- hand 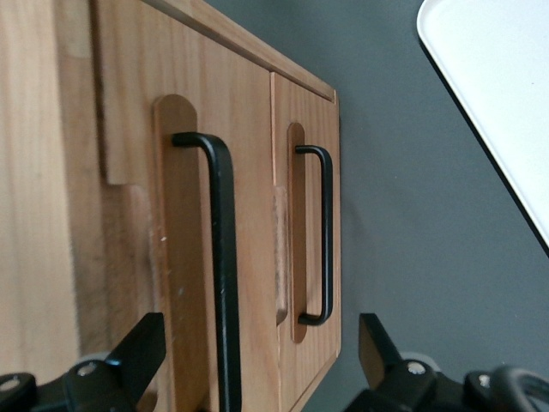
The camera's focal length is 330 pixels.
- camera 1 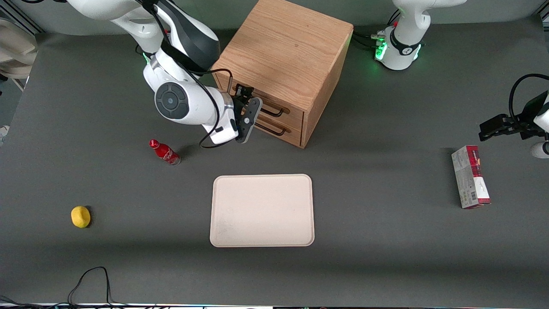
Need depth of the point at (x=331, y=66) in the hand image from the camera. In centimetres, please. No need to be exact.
Along the camera's viewing axis, the point at (x=331, y=66) in the hand image is 41 centimeters out.
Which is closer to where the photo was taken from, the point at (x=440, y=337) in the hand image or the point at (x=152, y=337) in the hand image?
The point at (x=440, y=337) in the hand image and the point at (x=152, y=337) in the hand image differ in depth, and the closer of them is the point at (x=152, y=337) in the hand image.
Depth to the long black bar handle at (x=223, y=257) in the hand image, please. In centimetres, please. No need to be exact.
The long black bar handle at (x=223, y=257) in the hand image appears at a camera distance of 16 centimeters.
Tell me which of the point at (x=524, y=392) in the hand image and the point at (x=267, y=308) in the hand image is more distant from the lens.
Of the point at (x=524, y=392) in the hand image and the point at (x=267, y=308) in the hand image, the more distant from the viewpoint is the point at (x=267, y=308) in the hand image.
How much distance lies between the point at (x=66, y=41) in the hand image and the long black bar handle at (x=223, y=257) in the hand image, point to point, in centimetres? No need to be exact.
A string stretched from the point at (x=66, y=41) in the hand image to the long black bar handle at (x=223, y=257) in the hand image would measure 11 centimeters.
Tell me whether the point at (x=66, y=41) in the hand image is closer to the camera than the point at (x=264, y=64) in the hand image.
yes
